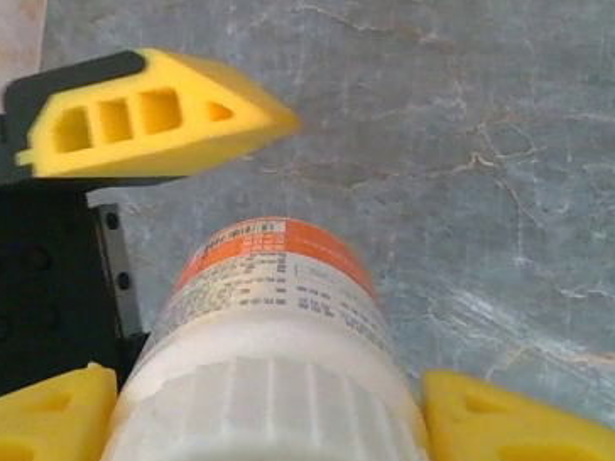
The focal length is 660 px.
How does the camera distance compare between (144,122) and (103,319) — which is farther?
(103,319)

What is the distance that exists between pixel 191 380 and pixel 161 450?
0.01 meters

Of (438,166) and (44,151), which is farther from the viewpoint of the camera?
(438,166)

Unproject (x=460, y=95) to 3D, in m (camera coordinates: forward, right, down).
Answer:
(0.332, 0.077, -0.068)

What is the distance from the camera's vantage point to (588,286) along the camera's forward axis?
0.31m

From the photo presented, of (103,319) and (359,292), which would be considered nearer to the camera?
(359,292)

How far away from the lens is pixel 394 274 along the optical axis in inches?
14.89

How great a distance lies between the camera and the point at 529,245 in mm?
324

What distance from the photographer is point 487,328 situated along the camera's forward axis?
346 millimetres

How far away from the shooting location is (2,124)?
159mm

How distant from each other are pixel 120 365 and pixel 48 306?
0.03m

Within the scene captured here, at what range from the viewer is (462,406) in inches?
3.29

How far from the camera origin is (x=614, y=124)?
11.37 inches

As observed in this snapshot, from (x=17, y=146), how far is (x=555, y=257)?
0.25 meters

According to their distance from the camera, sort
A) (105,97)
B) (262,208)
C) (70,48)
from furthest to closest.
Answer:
(70,48), (262,208), (105,97)

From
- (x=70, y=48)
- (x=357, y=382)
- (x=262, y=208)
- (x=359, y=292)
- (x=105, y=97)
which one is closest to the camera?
(x=357, y=382)

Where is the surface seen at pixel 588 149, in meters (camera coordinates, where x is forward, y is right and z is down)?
(0.298, 0.125, -0.036)

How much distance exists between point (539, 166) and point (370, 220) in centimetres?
10.3

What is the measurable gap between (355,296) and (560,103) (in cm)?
23.6

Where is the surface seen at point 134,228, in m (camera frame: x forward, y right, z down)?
(0.537, -0.142, -0.002)

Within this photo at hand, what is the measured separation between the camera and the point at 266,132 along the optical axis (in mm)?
156

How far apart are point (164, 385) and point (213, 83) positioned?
0.09m

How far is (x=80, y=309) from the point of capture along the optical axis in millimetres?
183
